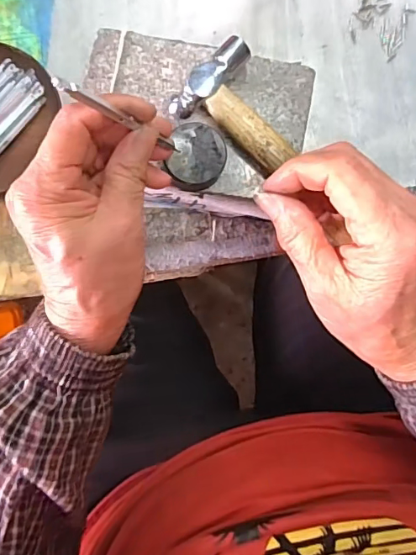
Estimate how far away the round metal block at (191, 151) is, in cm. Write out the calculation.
Opposite edges: (194, 120), (194, 192)
Physical size ≈ 4.4 cm
Size in pixels = 192 - 120 = 72 px
Focal length ≈ 480 px
Distance = focal length * physical size / size in pixels = 480 * 4.4 / 72 = 29.3 cm
